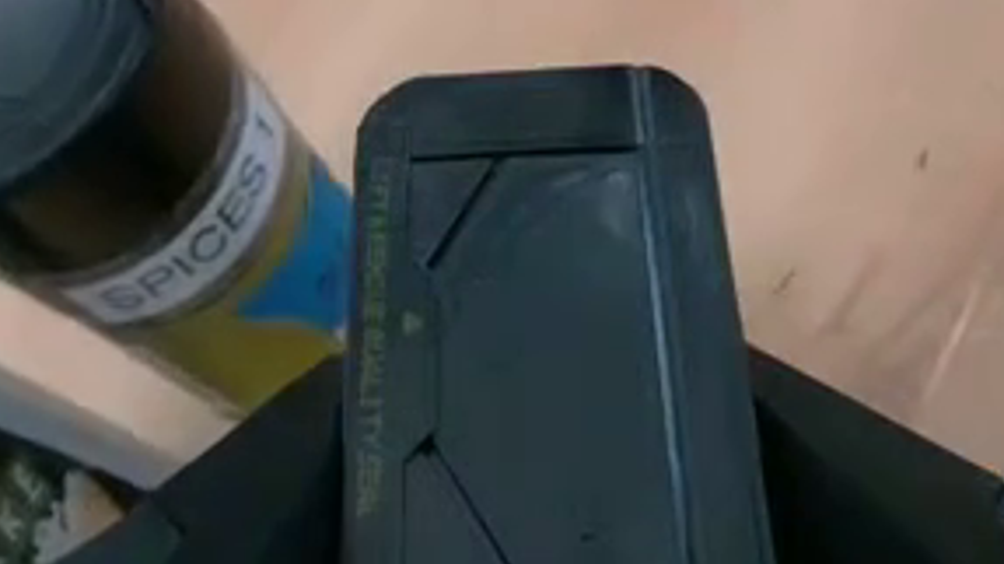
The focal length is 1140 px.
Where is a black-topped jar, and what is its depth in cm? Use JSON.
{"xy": [57, 120], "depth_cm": 12.4}
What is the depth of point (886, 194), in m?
0.20
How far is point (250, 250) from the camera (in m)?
0.15
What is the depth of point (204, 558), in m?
0.07
